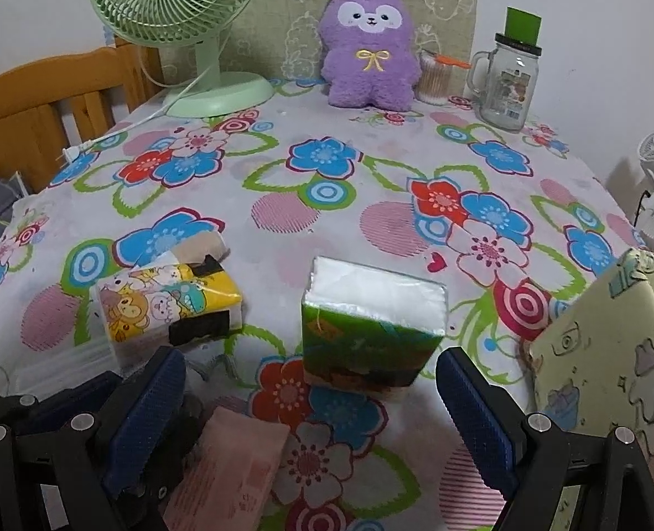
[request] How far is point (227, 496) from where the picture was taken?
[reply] about 118 mm
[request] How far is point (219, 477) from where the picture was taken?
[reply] about 125 mm
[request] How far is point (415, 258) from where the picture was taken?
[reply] about 238 mm
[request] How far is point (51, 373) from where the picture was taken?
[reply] about 154 mm
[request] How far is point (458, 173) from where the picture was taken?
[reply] about 326 mm
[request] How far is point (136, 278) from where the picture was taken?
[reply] about 168 mm
